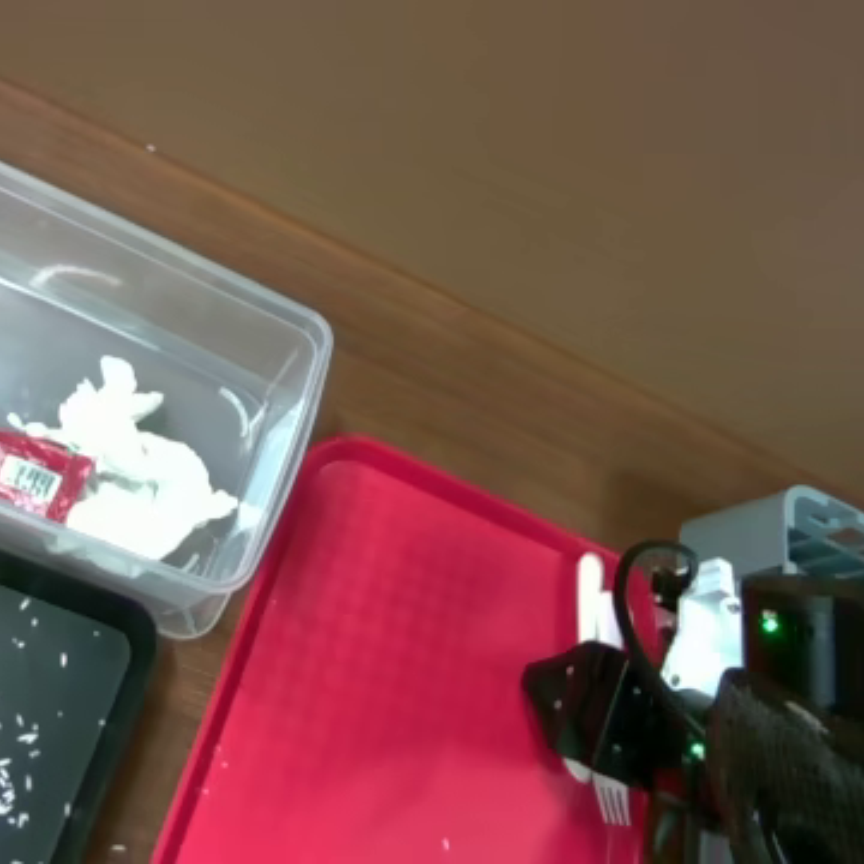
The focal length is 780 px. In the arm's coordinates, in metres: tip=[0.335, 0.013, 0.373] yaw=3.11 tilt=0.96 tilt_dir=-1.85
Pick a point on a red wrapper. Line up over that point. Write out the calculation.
Red wrapper: pixel (18, 466)
Going straight down, the gripper lands at: (95, 791)
Error right in the image ≈ -0.068 m
Error up in the image ≈ 0.167 m
Image right, in the arm's axes = (cos(yaw), sin(yaw)) = (cos(3.11), sin(3.11)) = (-1.000, 0.032)
Image up, in the arm's axes = (-sin(yaw), cos(yaw)) = (-0.032, -1.000)
Move = error right × image right + error up × image up = -0.068 × (-1.000, 0.032) + 0.167 × (-0.032, -1.000) = (0.063, -0.169) m
Goal = tip + move = (0.335, 0.013) + (0.063, -0.169) = (0.398, -0.156) m
Distance to move = √(0.063² + (-0.169)²) = 0.180 m
Already lined up (within 0.02 m)? 0.180 ≥ 0.02, so no
